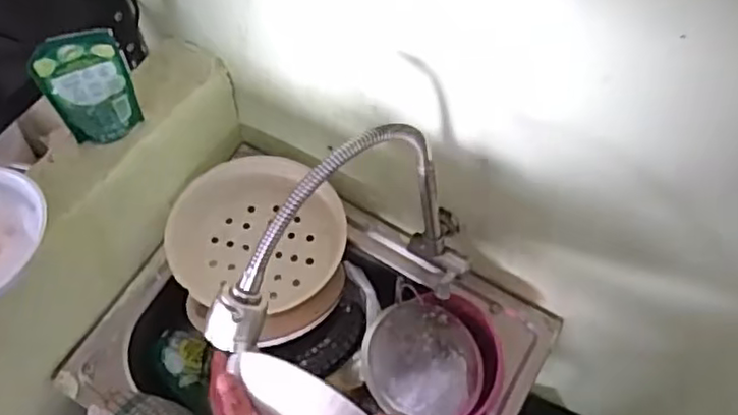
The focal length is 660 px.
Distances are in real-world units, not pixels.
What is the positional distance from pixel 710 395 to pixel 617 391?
0.412ft

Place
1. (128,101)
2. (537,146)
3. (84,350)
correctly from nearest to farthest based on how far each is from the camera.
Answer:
(537,146) < (128,101) < (84,350)

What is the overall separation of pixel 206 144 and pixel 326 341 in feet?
0.987

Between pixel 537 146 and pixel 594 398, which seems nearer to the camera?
pixel 537 146

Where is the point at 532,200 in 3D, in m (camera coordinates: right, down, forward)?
(0.170, -0.007, 0.695)

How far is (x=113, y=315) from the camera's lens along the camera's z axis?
824mm

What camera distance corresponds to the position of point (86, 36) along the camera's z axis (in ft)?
2.104

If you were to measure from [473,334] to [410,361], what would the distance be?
0.137 m

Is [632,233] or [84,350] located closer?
[632,233]

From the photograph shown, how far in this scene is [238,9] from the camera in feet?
2.419

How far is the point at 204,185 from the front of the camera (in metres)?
0.858

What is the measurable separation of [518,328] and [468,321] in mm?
62

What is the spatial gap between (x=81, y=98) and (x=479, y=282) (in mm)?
530

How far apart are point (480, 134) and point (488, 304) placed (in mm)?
280

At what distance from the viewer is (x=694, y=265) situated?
2.071ft

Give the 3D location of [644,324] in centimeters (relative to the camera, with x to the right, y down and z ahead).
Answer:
(33.4, 14.3, 80.8)

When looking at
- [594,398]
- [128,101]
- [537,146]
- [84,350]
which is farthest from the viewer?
[594,398]

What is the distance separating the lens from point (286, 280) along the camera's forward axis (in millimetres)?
853

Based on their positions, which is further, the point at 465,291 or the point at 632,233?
the point at 465,291

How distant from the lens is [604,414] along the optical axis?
99.3 cm

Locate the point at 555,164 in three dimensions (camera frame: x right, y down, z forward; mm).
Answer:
(181, -42, 649)

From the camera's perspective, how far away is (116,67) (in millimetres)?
694

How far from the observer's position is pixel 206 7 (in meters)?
0.752
